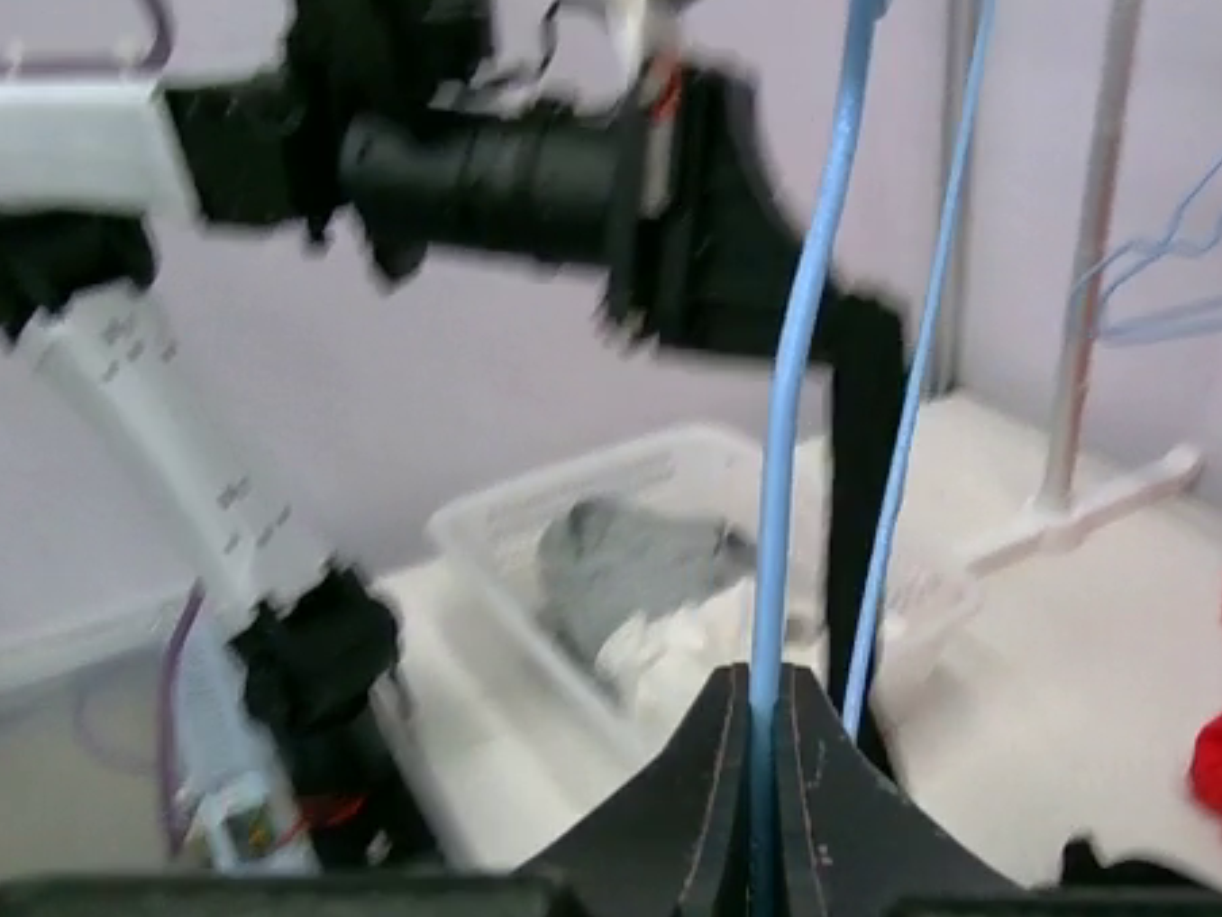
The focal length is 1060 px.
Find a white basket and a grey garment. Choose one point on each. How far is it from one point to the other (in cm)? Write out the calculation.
White basket: pixel (693, 472), depth ≈ 88.6 cm
Grey garment: pixel (620, 561), depth ≈ 75.9 cm
Gap across the image ≈ 8.7 cm
Depth gap = 88.6 − 75.9 = 12.7 cm
Total distance = √(gap across the image² + depth gap²) = √(8.7² + 12.7²) = 15.4 cm
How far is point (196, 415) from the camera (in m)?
0.569
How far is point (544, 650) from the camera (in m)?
0.628
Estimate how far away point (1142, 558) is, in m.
0.898
